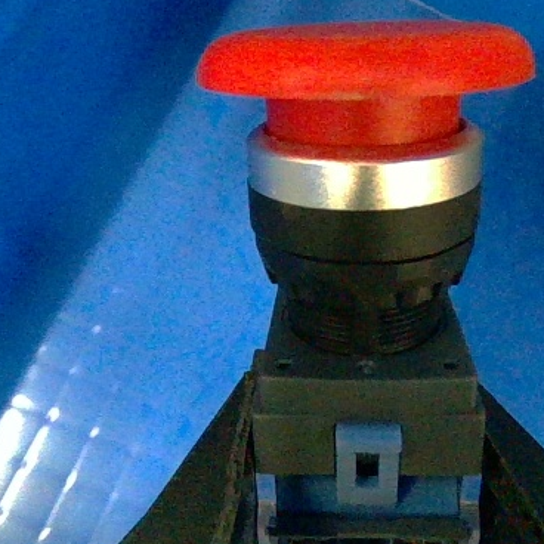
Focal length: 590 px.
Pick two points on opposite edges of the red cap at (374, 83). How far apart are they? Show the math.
True span ≈ 3.9 cm
Edge pixels: (209, 89), (531, 78)
Span in pixels = √((531 - 209)² + (89 - 78)²) = 322 px
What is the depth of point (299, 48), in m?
0.065
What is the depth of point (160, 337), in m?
0.284
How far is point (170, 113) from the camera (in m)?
0.324
